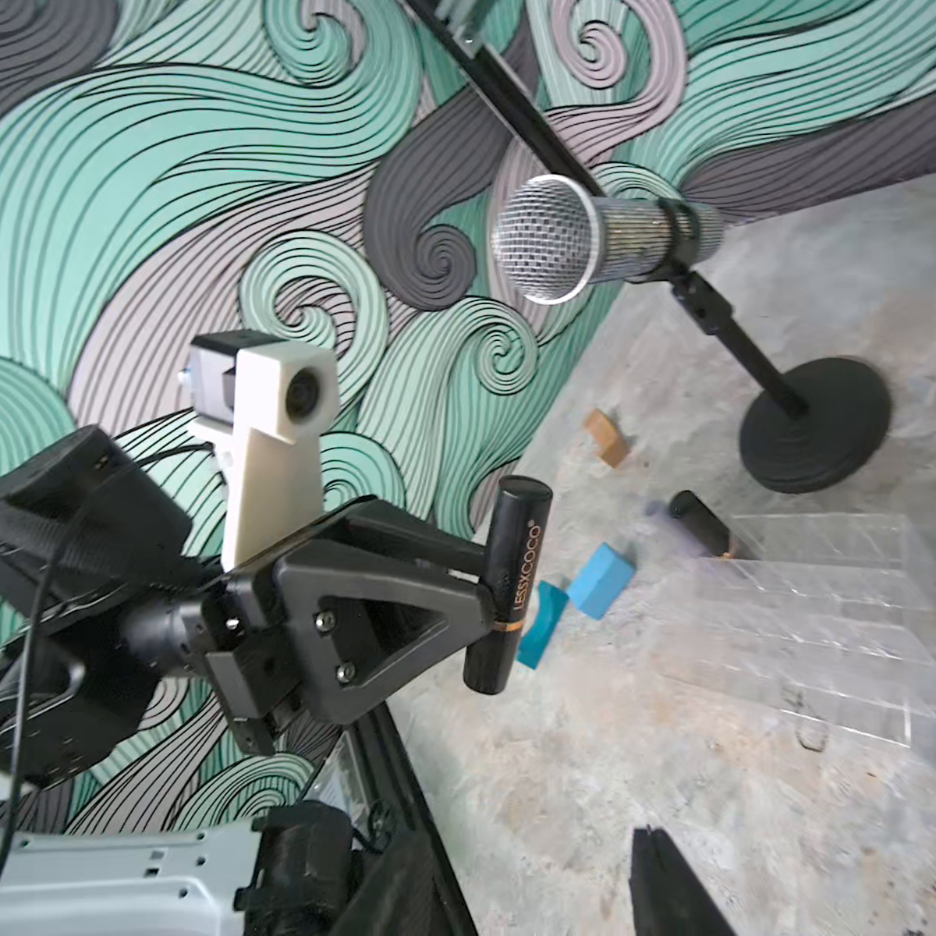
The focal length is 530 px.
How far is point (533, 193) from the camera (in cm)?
23.6
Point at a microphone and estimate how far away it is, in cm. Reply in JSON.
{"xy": [573, 239], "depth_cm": 24.0}
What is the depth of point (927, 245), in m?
0.376
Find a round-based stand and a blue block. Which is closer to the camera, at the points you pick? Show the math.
Round-based stand: at (802, 453), depth ≈ 37.0 cm
Blue block: at (604, 576), depth ≈ 44.4 cm
Depths: 37.0 < 44.4
Closer to the camera: round-based stand
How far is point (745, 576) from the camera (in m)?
0.369
